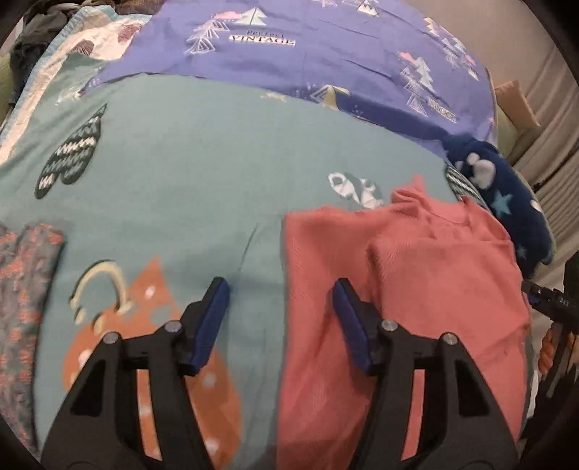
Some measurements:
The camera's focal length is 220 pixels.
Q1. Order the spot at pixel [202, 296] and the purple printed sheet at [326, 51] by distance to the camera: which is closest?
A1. The spot at pixel [202, 296].

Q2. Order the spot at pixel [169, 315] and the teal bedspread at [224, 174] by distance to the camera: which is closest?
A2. The spot at pixel [169, 315].

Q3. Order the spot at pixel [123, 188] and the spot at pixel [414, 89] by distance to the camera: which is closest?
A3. The spot at pixel [123, 188].

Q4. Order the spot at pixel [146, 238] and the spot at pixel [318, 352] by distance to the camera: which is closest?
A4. The spot at pixel [318, 352].

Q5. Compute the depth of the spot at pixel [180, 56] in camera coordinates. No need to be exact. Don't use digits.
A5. Thirty-three centimetres.

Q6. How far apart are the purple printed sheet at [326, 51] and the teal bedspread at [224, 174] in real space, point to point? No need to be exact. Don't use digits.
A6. Forty-nine centimetres.

